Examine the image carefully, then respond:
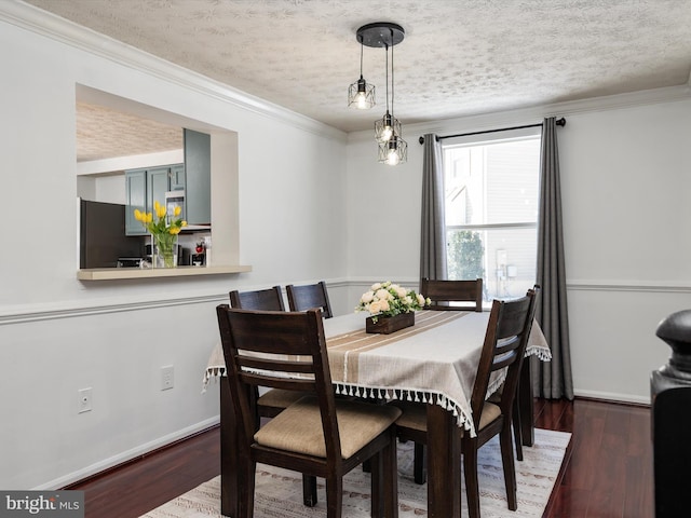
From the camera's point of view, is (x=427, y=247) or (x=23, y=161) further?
(x=427, y=247)

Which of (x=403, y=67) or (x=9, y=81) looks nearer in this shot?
(x=9, y=81)

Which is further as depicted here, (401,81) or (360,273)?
(360,273)

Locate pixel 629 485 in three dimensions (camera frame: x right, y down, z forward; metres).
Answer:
(1.41, 1.12, 2.55)

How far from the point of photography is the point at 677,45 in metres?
2.98

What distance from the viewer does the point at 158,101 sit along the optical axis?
310 centimetres

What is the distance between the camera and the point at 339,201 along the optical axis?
5.01 m

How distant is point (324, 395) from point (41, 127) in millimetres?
1951

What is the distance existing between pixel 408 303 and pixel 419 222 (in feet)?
7.79

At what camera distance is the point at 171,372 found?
321 centimetres

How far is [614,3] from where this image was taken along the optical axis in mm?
2449

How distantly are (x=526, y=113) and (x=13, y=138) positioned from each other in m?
3.64

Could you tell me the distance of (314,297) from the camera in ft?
10.3

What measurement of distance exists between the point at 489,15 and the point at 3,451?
3.08m

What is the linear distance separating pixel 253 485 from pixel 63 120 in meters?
2.00

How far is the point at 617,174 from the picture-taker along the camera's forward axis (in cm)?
398

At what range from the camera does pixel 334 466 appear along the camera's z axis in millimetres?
1713

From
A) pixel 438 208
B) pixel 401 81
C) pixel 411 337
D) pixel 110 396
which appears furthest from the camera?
pixel 438 208

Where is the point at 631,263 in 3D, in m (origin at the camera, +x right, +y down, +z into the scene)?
(2.18, 0.04, 3.94)

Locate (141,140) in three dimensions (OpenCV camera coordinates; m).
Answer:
(-2.11, -1.23, 5.35)

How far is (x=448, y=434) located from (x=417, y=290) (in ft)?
9.71

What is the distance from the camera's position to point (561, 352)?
4043 millimetres

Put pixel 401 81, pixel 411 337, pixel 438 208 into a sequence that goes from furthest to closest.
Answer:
pixel 438 208 > pixel 401 81 > pixel 411 337
